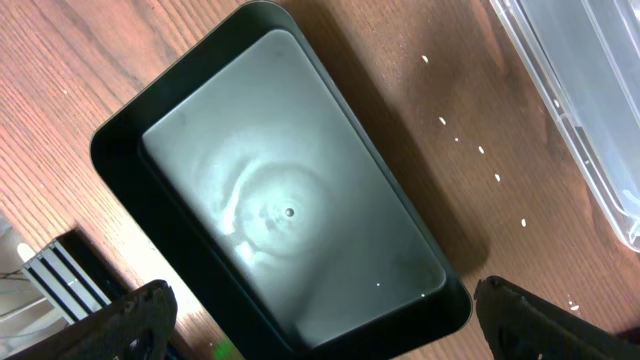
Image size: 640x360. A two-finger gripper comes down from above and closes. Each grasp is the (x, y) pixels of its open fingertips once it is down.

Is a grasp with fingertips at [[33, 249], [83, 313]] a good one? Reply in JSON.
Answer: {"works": true}

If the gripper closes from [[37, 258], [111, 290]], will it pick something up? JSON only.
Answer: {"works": false, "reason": "too_narrow"}

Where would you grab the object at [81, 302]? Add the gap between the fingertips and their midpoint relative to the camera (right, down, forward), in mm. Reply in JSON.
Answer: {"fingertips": [[38, 244], [106, 303]], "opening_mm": 88, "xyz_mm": [-249, 93, 321]}

